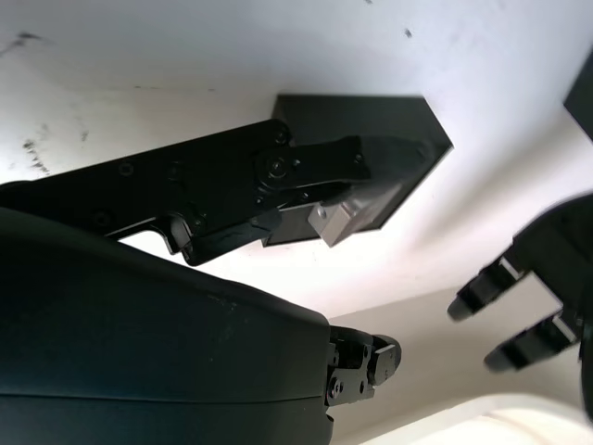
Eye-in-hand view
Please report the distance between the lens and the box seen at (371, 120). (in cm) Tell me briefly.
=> The depth is 17.8 cm.
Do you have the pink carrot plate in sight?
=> no
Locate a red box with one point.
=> I can't tell, because I don't see any red box.
